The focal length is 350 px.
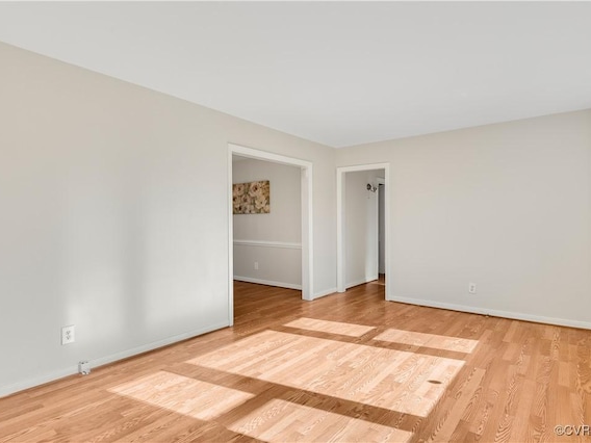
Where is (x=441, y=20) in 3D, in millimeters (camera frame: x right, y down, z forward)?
(871, -1202, 2105)

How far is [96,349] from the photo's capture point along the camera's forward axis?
9.04ft

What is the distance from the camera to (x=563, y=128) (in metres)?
3.93

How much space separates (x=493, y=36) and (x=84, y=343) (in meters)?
3.66

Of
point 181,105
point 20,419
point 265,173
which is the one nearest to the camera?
point 20,419

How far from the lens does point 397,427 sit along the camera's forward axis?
199 cm

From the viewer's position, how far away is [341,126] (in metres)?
4.41

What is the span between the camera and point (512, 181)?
4.22m

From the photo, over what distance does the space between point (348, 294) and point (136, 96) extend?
406cm

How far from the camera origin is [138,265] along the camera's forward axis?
3.03 meters

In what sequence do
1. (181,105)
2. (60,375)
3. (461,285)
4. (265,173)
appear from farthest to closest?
(265,173) > (461,285) > (181,105) > (60,375)

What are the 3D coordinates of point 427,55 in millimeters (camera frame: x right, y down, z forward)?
(951, -1202, 2551)

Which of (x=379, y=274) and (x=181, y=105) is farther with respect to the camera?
(x=379, y=274)

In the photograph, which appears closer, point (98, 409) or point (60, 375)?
point (98, 409)

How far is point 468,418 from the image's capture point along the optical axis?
6.88 feet

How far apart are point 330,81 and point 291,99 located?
21.4 inches

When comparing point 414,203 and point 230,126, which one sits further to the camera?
point 414,203

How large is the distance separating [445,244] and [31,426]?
179 inches

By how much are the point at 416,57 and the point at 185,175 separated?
228cm

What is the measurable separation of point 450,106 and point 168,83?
9.24ft

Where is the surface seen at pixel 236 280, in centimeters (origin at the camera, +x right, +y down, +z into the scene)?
(-116, 115, 681)

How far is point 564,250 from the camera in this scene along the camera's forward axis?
155 inches

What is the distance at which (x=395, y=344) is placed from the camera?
11.0 ft
